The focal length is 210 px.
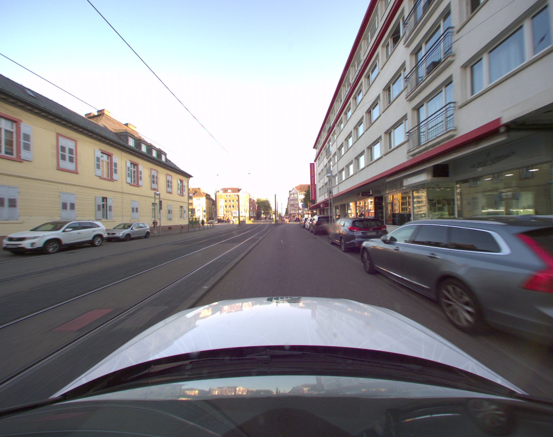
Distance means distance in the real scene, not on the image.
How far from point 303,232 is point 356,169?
25.1ft

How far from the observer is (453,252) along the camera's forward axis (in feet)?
9.64

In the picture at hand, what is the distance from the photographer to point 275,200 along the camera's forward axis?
4656 cm

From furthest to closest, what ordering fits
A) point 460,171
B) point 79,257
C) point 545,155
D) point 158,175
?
point 158,175 > point 79,257 > point 460,171 > point 545,155

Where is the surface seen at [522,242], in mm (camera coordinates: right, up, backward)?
(2699, -261, -2262)

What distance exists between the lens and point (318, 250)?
31.9 feet

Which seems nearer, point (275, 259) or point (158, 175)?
point (275, 259)

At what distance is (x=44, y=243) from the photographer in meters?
11.1

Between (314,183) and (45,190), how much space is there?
122 feet

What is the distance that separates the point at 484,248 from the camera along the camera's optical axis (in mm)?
2566

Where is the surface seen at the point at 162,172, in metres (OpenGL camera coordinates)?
(-15.33, 6.11, -29.00)

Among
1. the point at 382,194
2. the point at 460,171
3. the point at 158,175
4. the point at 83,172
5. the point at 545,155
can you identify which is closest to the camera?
the point at 545,155

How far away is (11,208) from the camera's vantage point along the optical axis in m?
13.1

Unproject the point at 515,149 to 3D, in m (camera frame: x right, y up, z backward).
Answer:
(6.65, 1.88, -5.70)

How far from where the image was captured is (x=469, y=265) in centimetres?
261

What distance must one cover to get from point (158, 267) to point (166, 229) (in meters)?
25.7

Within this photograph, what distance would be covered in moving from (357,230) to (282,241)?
6148mm

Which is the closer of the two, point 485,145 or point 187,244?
point 485,145

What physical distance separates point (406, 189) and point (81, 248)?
1963 cm

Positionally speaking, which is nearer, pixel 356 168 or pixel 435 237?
pixel 435 237

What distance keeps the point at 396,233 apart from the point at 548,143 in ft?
15.0

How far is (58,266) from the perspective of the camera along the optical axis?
25.9 feet

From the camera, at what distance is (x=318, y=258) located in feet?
25.4
